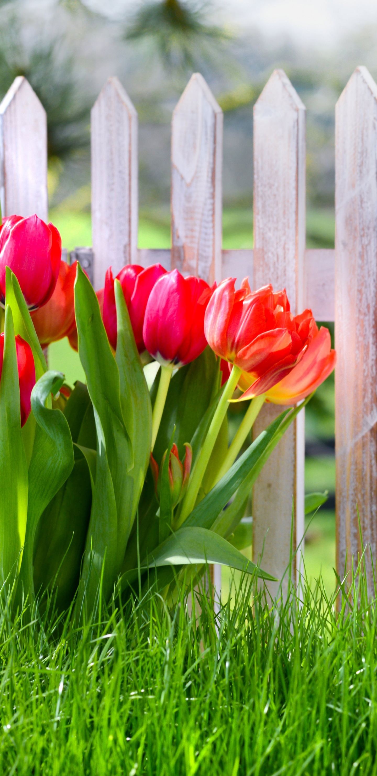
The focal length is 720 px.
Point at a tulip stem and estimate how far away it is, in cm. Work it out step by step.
Location: (207, 447)
Edge pixels: (178, 526), (237, 366)
Apparent span = sqrt((237 - 178)^2 + (526 - 366)^2) = 171 px
Actual span ≈ 12.8 cm
Depth = focal length * actual span / apparent span = 720 * 12.8 / 171 = 53.9 cm
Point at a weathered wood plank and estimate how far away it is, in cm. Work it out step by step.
Location: (288, 275)
Edge pixels: (276, 590), (280, 70)
Apparent span = sqrt((280 - 276)^2 + (590 - 70)^2) = 520 px
Actual span ≈ 56.1 cm
Depth = focal length * actual span / apparent span = 720 * 56.1 / 520 = 77.7 cm
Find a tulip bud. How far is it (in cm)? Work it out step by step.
Location: (176, 319)
Edge pixels: (168, 365), (182, 276)
Apparent span = sqrt((182 - 168)^2 + (365 - 276)^2) = 90 px
Actual span ≈ 6.5 cm
Depth = focal length * actual span / apparent span = 720 * 6.5 / 90 = 52.0 cm
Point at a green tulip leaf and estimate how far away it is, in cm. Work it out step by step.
Location: (105, 448)
Edge pixels: (77, 264), (105, 597)
Apparent span = sqrt((105 - 77)^2 + (597 - 264)^2) = 334 px
Actual span ≈ 22.9 cm
Depth = focal length * actual span / apparent span = 720 * 22.9 / 334 = 49.4 cm
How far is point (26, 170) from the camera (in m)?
0.817
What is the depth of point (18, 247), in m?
0.505
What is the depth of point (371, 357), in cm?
77.1
